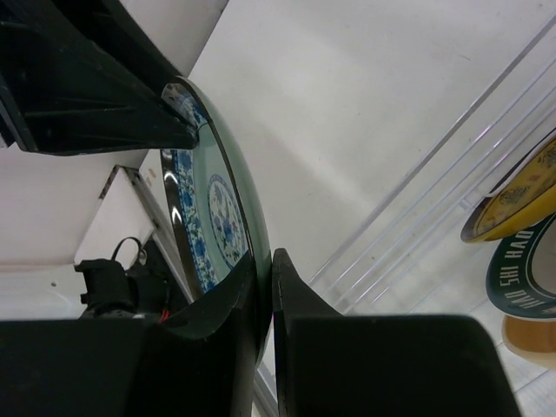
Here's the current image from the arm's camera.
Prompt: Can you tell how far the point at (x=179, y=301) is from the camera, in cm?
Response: 55.1

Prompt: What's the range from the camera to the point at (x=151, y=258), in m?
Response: 0.611

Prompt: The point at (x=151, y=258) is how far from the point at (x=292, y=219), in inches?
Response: 12.3

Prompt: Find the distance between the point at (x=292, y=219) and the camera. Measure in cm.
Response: 43.2

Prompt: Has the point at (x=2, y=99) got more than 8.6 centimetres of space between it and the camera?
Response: Yes.

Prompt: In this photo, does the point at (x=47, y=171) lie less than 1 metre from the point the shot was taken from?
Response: Yes.

